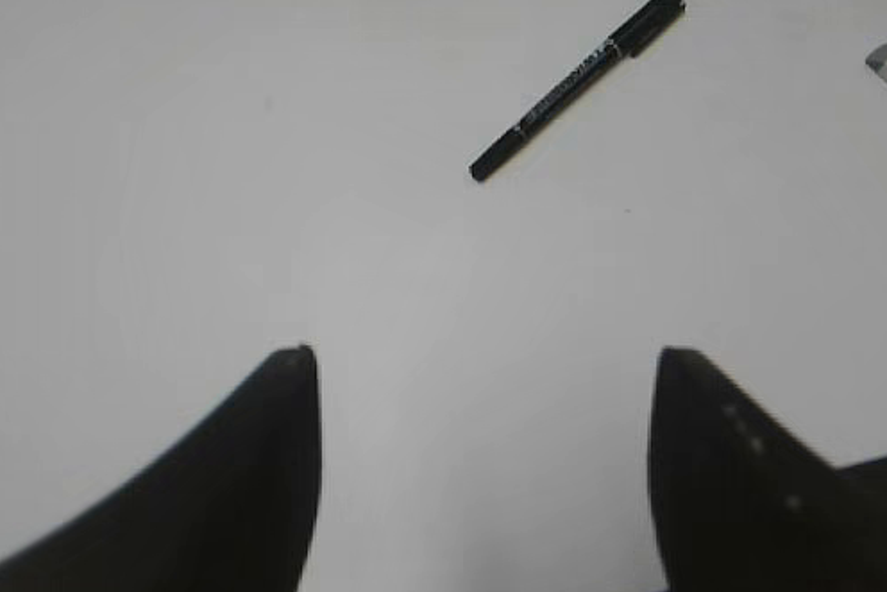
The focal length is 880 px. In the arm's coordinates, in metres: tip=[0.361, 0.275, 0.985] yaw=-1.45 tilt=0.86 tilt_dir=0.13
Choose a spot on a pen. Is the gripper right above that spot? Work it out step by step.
Pen: at (664, 9)
Where the gripper would land: (479, 567)
Gap right in the picture ≈ 0.084 m
Gap up in the picture ≈ 0.235 m
Picture right, in the arm's axes = (cos(yaw), sin(yaw)) = (cos(-1.45), sin(-1.45)) = (0.121, -0.993)
Picture up, in the arm's axes = (-sin(yaw), cos(yaw)) = (0.993, 0.121)
Move = gap right × picture right + gap up × picture up = 0.084 × (0.121, -0.993) + 0.235 × (0.993, 0.121) = (0.244, -0.055) m
Goal = tip + move = (0.361, 0.275) + (0.244, -0.055) = (0.605, 0.220) m
Distance to move = √(0.244² + (-0.055)²) = 0.250 m
Lined up (within 0.02 m)? 0.250 ≥ 0.02, so no
